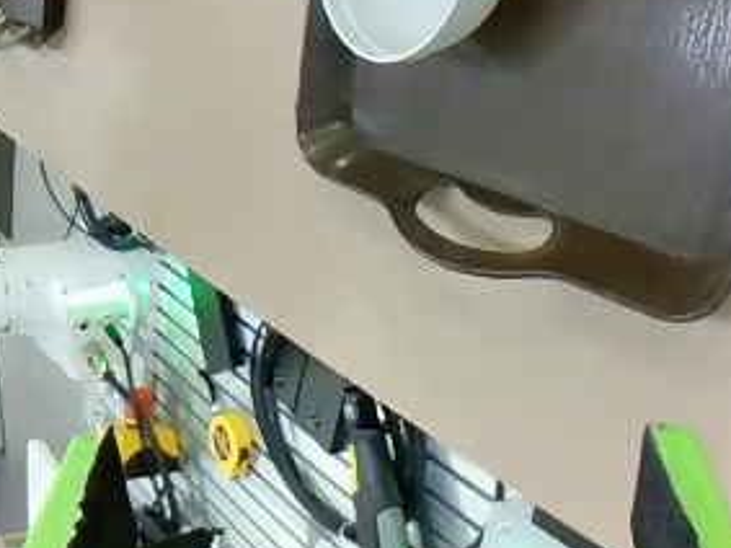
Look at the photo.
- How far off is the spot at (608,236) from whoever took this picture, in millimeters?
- 387 millimeters
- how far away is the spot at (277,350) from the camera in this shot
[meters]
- 0.88 meters
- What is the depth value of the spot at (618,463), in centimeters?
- 40 centimeters
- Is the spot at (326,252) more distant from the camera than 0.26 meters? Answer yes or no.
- yes
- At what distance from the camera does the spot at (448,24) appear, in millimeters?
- 380 millimeters
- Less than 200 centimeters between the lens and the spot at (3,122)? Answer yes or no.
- yes
